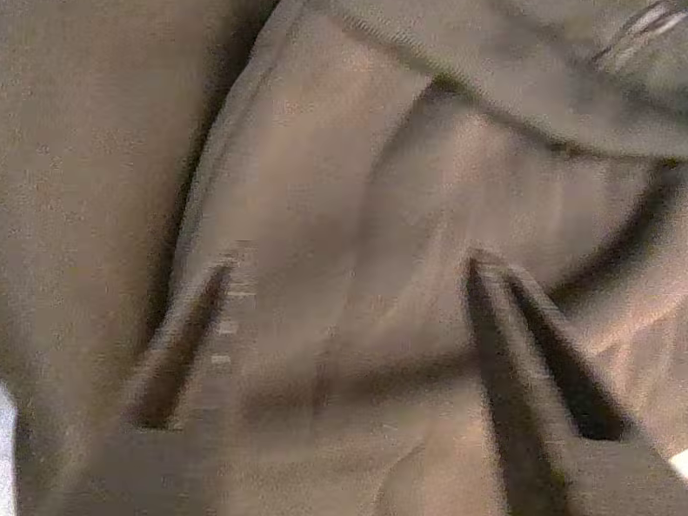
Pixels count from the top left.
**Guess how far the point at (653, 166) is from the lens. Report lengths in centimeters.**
32.7

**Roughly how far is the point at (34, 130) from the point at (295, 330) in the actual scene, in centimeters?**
10.3

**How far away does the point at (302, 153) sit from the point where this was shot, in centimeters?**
20.2

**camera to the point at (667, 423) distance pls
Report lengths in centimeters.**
39.8

